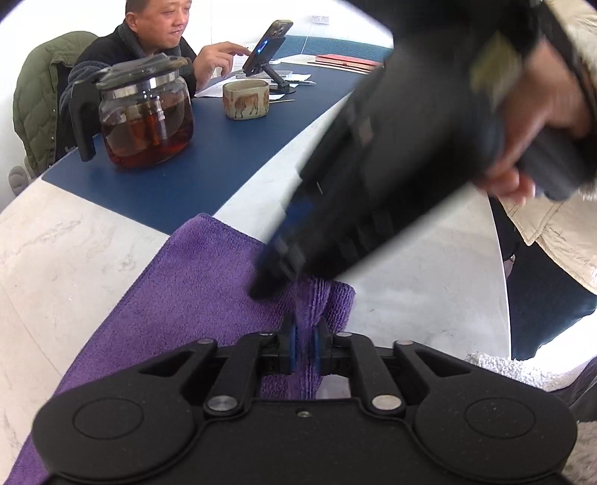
[request] Which lies at the greater depth: the spot at column 106, row 329 or the spot at column 412, row 237?
[reply] spot at column 412, row 237
[request] Kindly provide the distance between the purple towel at column 194, row 294 and the spot at column 131, row 85. Use mm. Leave out the unit.
[reply] 242
[request] is the blue mat at column 209, row 164 nearer to camera compared to the spot at column 330, row 389
[reply] No
